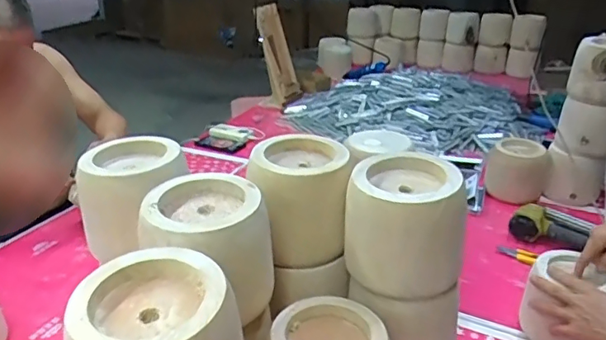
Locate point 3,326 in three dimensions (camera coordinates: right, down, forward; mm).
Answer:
(-512, 268, 893)

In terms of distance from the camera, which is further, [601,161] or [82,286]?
[601,161]

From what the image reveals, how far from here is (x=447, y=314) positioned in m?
0.621

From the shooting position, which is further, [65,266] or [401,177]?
[65,266]

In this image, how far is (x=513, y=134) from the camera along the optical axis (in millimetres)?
1588

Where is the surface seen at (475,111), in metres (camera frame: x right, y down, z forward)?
(0.542, -0.182, 1.633)

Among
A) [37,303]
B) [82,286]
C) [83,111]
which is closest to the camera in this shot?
[82,286]

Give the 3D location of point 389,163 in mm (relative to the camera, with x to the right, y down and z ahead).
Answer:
(100, -7, 606)

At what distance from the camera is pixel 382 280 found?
1.900 feet

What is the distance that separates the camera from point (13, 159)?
1.376 meters

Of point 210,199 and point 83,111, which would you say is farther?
point 83,111

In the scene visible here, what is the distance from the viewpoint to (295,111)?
5.978 ft

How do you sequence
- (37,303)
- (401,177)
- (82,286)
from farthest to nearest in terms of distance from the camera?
(37,303) > (401,177) > (82,286)

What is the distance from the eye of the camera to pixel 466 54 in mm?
2112

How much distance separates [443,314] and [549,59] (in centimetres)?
201.3

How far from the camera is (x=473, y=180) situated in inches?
51.18

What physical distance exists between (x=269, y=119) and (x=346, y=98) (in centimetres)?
27.6

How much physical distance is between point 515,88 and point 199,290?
184.0cm

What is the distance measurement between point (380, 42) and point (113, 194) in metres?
1.710

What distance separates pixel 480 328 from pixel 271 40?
121.3 centimetres

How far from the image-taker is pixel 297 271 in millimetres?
639

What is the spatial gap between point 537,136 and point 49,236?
142.1 centimetres

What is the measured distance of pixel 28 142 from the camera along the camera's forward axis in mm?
1353
